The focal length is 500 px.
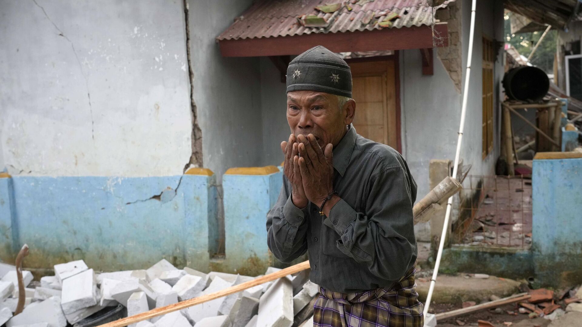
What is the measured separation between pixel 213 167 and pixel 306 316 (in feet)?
9.50

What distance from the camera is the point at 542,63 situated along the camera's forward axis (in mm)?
28734

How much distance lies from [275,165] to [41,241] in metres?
3.50

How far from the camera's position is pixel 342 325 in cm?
209

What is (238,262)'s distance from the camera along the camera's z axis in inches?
235

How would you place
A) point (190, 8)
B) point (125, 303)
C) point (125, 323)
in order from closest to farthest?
point (125, 323), point (125, 303), point (190, 8)

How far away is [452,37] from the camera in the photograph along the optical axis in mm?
6465

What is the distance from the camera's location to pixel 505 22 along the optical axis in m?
32.6

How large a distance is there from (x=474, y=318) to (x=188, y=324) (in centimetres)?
283

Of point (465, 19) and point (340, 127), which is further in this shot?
point (465, 19)

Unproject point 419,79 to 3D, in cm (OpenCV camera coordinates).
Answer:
(174, -113, 673)

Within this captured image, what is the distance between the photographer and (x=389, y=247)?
182 cm

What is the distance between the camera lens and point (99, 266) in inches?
261

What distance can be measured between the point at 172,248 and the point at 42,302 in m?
1.66

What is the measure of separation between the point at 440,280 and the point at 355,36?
2911 mm

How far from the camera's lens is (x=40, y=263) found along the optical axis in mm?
6848

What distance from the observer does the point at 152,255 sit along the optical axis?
21.1ft

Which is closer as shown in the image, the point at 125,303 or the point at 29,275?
the point at 125,303

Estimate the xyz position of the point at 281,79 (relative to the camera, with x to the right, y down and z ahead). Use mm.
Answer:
(-139, -1262, 7516)

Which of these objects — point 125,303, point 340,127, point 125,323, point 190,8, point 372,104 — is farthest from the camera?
point 372,104

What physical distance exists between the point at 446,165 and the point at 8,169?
5.86m

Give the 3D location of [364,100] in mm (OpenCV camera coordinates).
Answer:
(1064, -906, 7227)
